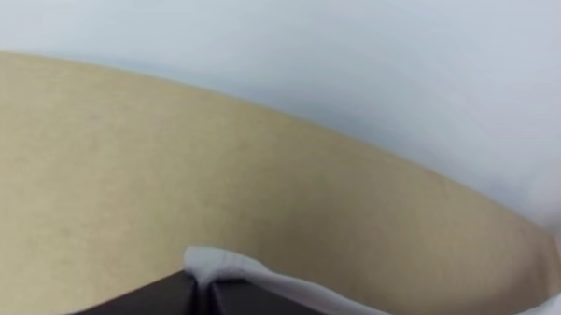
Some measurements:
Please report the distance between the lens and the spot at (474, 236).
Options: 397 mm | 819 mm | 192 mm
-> 397 mm
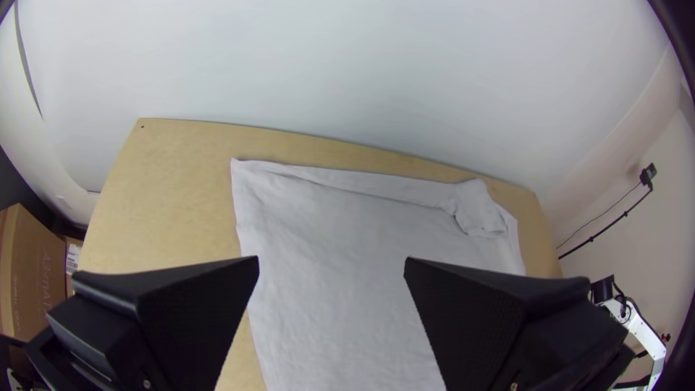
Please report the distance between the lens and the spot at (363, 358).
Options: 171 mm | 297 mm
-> 297 mm
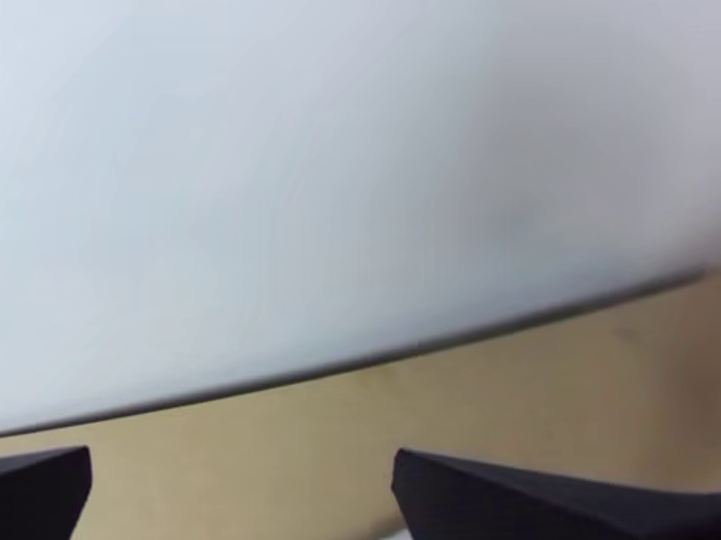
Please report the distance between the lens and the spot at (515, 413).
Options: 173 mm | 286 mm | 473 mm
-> 473 mm
